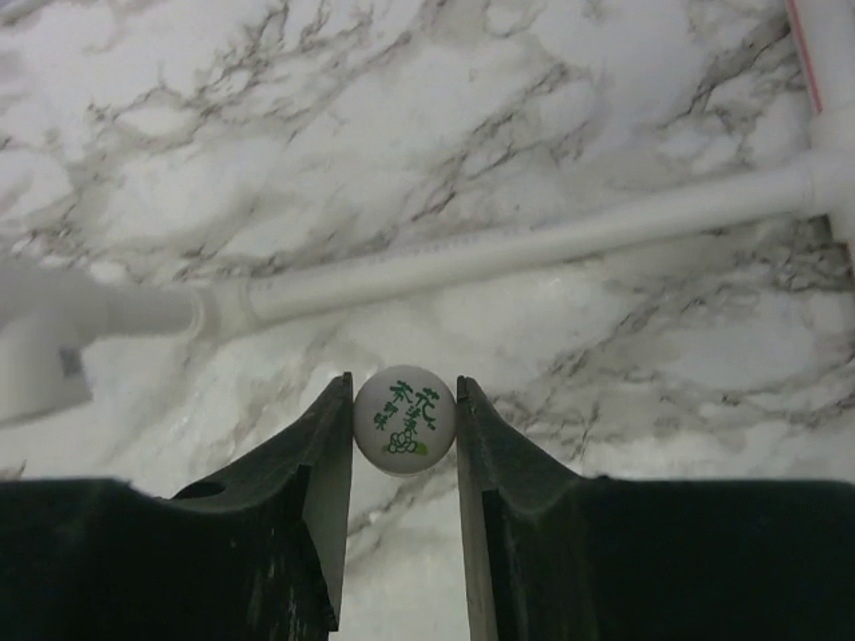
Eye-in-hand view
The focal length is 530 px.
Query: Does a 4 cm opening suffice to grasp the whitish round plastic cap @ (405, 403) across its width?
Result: Yes.
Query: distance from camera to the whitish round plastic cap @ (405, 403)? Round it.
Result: 13 cm.
